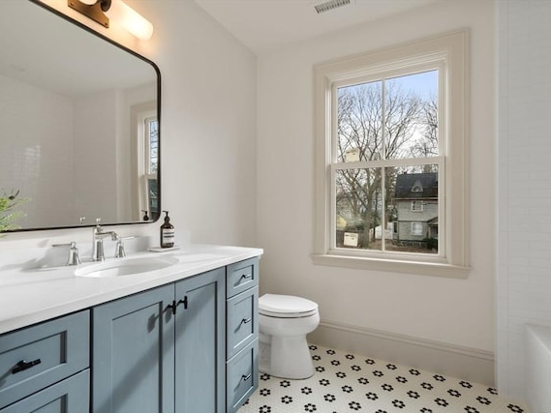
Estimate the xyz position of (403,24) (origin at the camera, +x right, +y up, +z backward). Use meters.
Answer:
(0.94, 1.33, -2.22)

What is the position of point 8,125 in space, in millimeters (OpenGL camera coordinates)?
(-1064, 324, -1253)

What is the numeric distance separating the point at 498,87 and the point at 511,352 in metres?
1.59

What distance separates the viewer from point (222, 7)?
2181 mm

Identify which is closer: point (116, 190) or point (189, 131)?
point (116, 190)

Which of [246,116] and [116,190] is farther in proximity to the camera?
[246,116]

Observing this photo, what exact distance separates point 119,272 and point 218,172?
3.56ft

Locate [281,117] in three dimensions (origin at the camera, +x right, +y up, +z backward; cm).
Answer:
(5, 78, -270)

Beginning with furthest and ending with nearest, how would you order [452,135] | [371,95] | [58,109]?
[371,95] > [452,135] > [58,109]

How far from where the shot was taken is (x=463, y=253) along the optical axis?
6.65 feet

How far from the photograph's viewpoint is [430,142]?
7.34 ft

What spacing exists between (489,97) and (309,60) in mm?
1368

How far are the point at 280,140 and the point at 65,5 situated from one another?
65.1 inches

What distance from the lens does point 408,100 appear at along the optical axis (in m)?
2.32

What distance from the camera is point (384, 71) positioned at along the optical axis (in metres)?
2.35

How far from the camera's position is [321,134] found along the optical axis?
8.26 feet

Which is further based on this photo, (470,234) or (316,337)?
(316,337)

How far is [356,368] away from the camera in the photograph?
2.16m

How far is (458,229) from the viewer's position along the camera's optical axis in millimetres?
2045

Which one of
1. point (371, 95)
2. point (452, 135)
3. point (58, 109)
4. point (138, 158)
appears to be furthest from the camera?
point (371, 95)

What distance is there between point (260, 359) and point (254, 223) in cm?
112

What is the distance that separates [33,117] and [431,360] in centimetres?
270

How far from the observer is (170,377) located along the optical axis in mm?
1228
